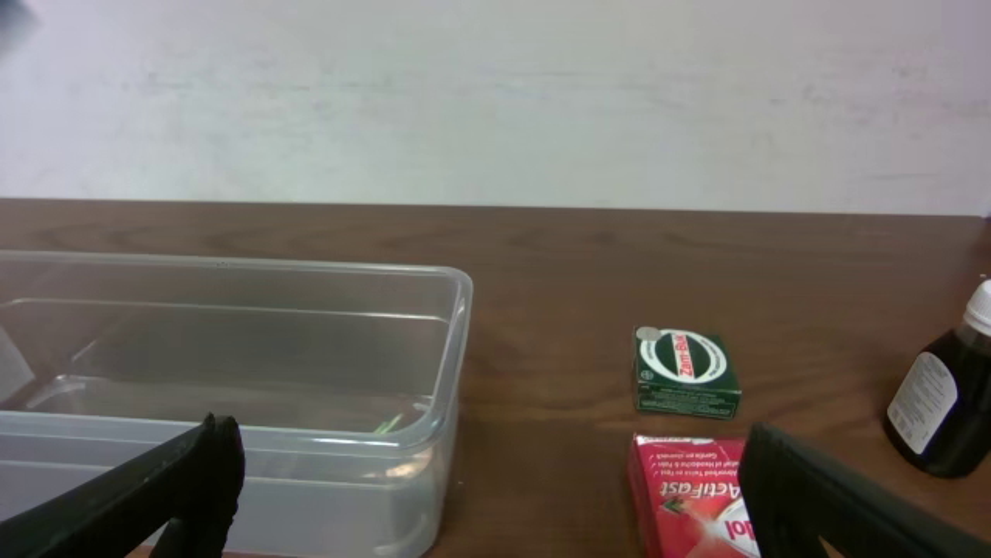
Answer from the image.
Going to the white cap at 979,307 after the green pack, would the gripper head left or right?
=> right
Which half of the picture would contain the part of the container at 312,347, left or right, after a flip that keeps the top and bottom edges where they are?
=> right
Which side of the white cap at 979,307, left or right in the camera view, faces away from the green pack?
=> right
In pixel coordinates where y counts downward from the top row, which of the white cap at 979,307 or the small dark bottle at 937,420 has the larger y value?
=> the small dark bottle
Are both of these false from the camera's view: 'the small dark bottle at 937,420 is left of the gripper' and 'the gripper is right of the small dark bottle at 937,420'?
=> yes
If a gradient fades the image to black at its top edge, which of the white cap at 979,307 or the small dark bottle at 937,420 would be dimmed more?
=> the white cap
